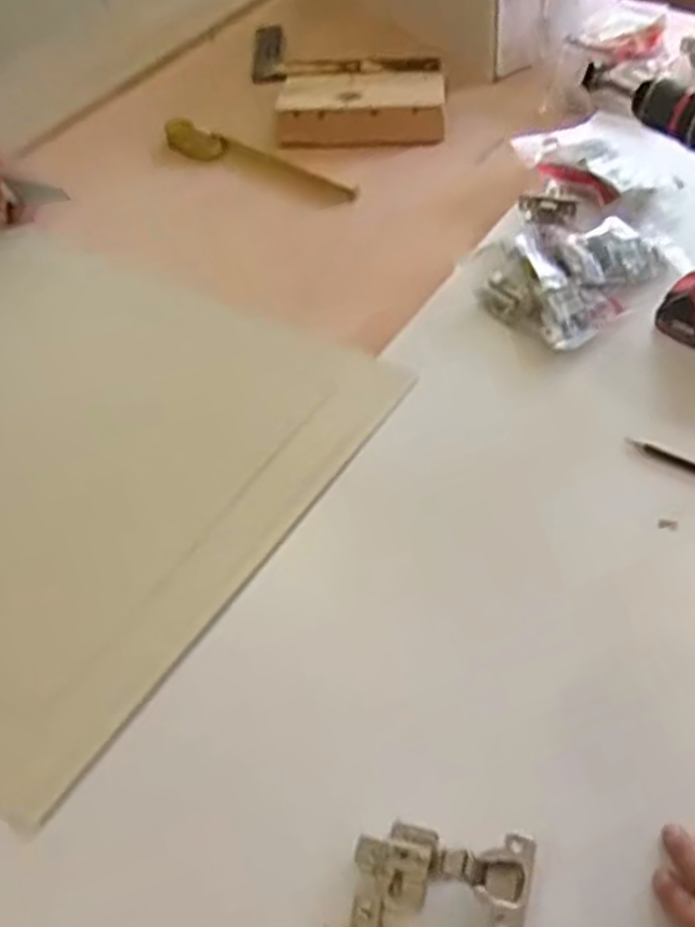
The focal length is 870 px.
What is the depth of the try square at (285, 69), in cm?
121.8
